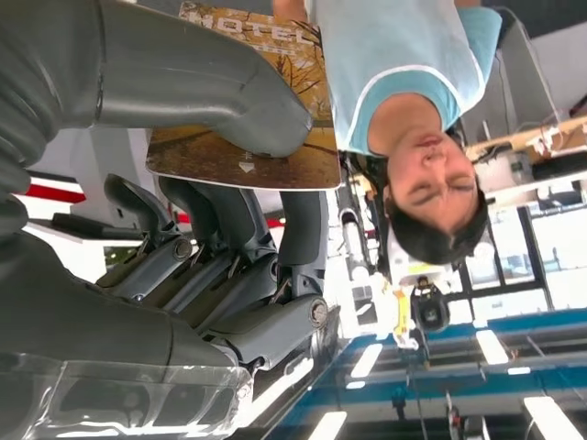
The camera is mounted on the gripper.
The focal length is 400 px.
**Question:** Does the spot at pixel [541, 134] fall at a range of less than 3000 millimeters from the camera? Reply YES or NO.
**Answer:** YES

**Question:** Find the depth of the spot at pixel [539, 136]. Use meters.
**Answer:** approx. 2.023 meters

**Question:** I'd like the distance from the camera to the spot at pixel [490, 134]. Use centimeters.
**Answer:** approx. 225.0 centimeters

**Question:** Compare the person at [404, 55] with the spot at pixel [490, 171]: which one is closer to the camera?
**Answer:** the person at [404, 55]

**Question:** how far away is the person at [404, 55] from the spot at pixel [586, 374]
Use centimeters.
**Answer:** approx. 341.6 centimeters

